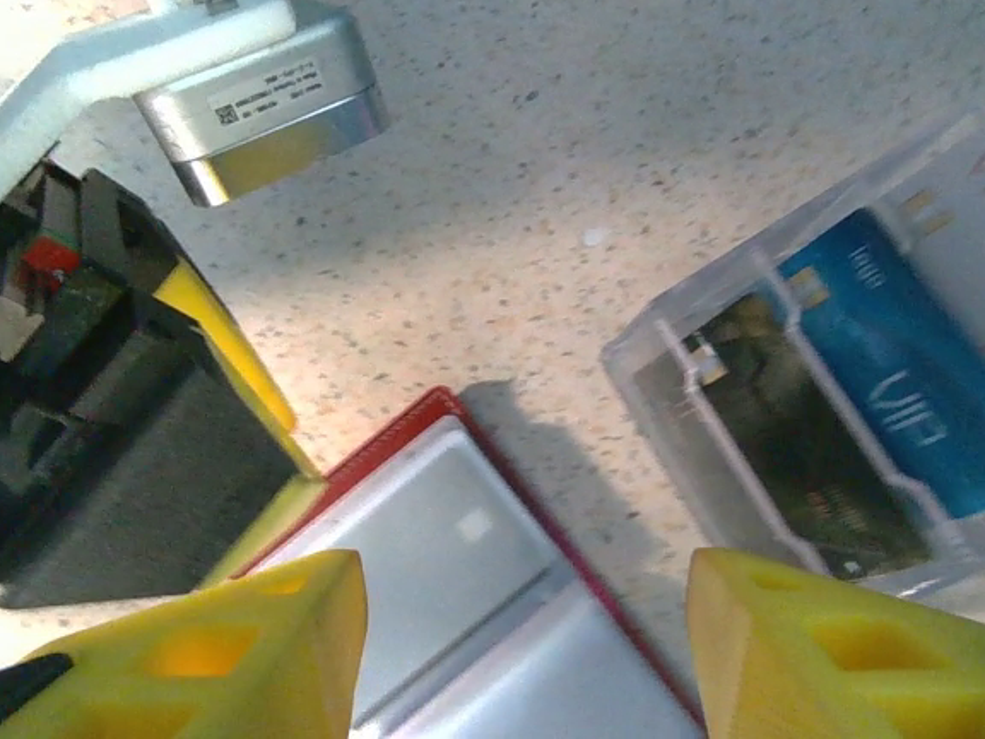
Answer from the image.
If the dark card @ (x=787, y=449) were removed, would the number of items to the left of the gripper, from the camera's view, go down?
no
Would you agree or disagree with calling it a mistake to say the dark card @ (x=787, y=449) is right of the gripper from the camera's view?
disagree
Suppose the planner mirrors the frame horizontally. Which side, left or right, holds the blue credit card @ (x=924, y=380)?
left
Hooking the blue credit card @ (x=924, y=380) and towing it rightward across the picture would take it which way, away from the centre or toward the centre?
away from the centre
